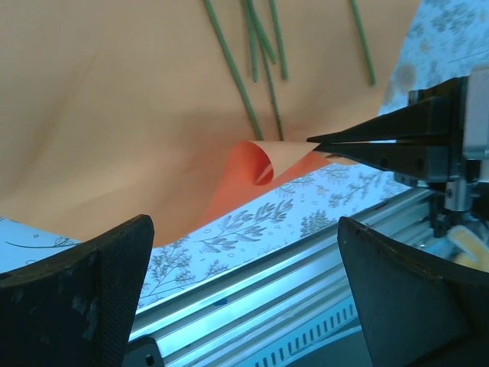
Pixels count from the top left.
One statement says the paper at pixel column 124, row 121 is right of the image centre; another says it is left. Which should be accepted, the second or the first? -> the second
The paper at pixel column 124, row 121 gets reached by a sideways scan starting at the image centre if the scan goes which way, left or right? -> left
